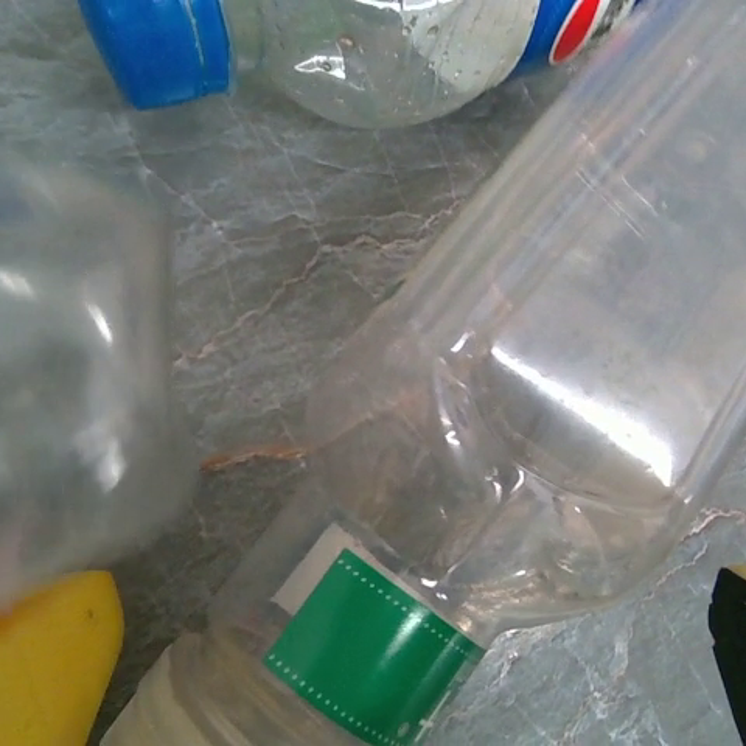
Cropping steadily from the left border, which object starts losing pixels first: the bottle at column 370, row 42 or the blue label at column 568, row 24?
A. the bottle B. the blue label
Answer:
A.
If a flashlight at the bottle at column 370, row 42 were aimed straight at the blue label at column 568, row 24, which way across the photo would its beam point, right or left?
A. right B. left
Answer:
A.
